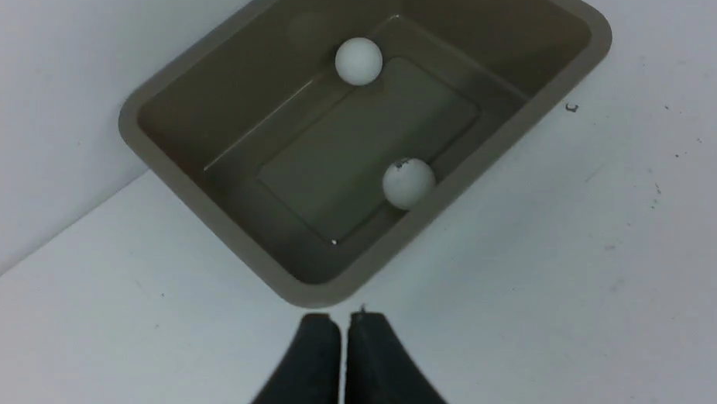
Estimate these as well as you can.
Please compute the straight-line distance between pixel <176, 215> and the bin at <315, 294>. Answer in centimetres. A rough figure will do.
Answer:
About 18 cm.
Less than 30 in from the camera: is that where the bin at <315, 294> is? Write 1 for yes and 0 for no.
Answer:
1
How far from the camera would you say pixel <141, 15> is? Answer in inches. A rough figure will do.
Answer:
About 18 in.
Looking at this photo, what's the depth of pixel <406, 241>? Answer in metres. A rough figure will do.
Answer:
About 0.43 m.
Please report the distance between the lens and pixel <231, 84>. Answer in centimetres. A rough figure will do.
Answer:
About 53 cm.
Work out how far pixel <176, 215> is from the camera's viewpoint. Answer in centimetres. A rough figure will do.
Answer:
About 55 cm.
